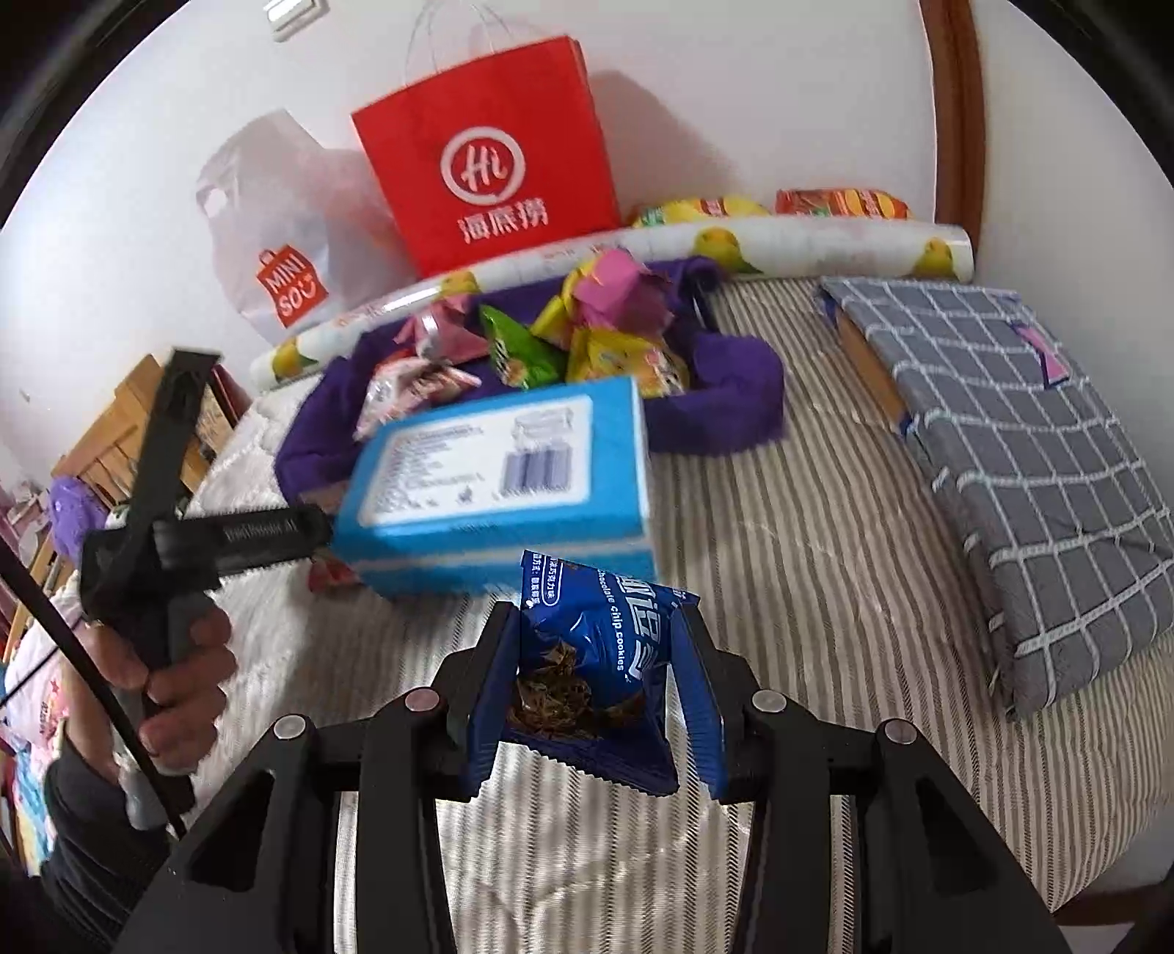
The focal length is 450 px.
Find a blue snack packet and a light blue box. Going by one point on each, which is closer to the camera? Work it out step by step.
Blue snack packet: pixel (593, 660), depth ≈ 10.9 cm
Light blue box: pixel (458, 488), depth ≈ 19.4 cm
Depths: 10.9 < 19.4
Closer: blue snack packet
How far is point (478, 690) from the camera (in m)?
0.079
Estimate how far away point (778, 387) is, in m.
0.236
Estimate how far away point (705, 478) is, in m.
0.247
